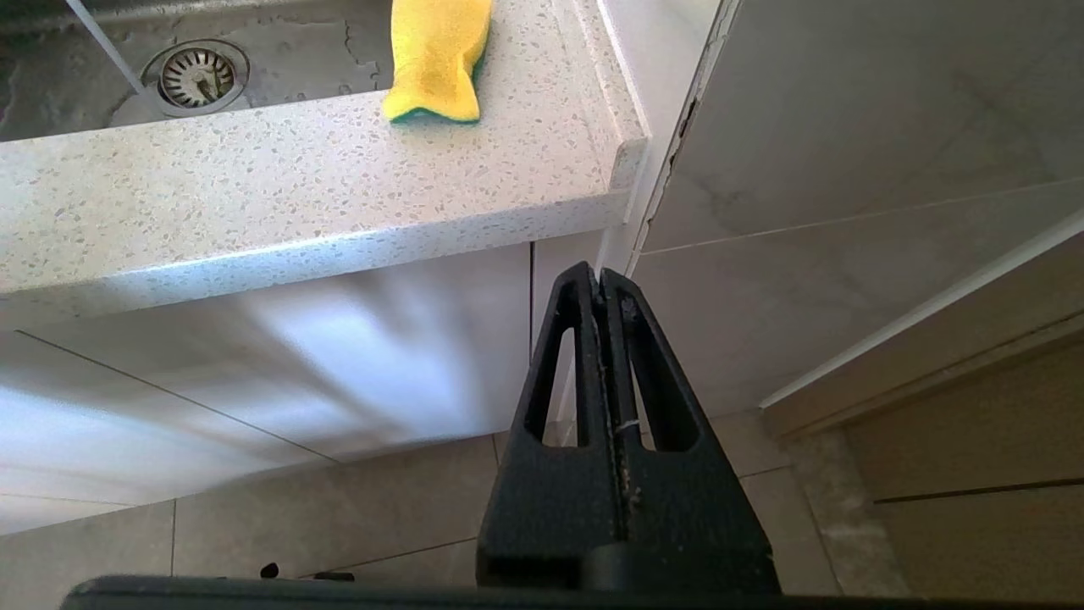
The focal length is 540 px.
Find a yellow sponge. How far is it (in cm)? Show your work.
Pixel: (438, 26)
Edge pixels: (393, 56), (475, 63)
Size in the image = sqrt((475 - 393)^2 + (63 - 56)^2) = 82 px
Actual size: about 4.9 cm
Distance = focal length * actual size / size in the image = 540 * 4.9 / 82 = 32.3 cm
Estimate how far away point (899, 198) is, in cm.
34.5
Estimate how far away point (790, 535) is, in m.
1.108
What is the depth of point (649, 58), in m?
0.243
